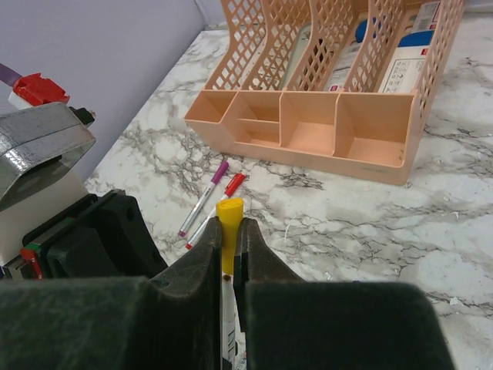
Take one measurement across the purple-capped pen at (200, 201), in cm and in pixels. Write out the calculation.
Actual size ≈ 14.1 cm
Endpoints: (180, 235), (226, 161)
Size in the image = sqrt((226 - 180)^2 + (235 - 161)^2) = 87 px
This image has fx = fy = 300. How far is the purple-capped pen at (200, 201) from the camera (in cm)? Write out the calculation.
Distance = focal length * actual size / size in the image = 300 * 14.1 / 87 = 48.6 cm
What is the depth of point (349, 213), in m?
0.374
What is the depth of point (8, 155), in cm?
10.7
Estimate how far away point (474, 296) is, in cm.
27.8
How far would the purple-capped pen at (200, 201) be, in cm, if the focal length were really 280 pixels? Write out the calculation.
Distance = focal length * actual size / size in the image = 280 * 14.1 / 87 = 45.4 cm
